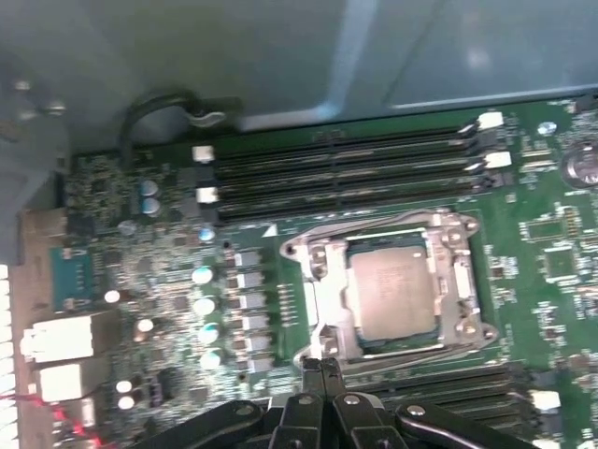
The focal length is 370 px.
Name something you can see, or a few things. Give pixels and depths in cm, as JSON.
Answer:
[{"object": "cpu cover", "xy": [319, 290], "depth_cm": 18.2}]

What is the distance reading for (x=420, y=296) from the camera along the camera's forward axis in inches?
7.08

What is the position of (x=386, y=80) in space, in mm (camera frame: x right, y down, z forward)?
(38, -65, 160)

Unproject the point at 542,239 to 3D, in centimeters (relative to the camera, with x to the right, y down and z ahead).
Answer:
(12.8, 0.6, 19.2)

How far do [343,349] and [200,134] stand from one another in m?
0.130

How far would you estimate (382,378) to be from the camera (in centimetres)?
18.2

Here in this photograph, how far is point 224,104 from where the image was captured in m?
0.171

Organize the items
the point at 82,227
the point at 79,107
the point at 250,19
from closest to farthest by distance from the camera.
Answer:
the point at 250,19
the point at 79,107
the point at 82,227

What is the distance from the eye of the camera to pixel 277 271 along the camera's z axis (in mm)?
187

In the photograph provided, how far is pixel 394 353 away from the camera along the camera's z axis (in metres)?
0.179

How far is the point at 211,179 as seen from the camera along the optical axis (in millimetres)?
172

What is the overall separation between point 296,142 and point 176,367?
5.08 inches

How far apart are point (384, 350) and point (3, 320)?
6.50 inches

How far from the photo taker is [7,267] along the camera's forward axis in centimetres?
15.0

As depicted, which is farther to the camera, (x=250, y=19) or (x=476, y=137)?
(x=476, y=137)

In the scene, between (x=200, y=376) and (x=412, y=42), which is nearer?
(x=412, y=42)

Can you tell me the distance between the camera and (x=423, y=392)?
18.0 centimetres

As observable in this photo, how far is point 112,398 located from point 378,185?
16.9 cm
